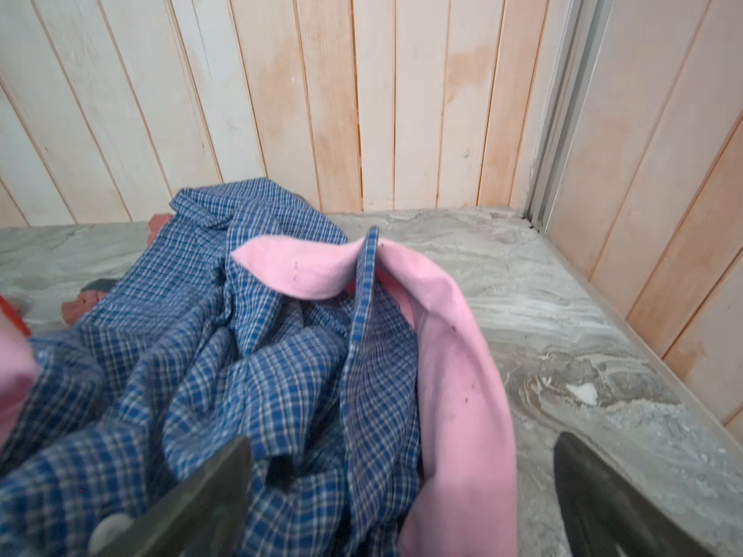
The Euclidean distance from the gripper fingertips to the blue checked cloth at column 218, row 376 is 98 millimetres.
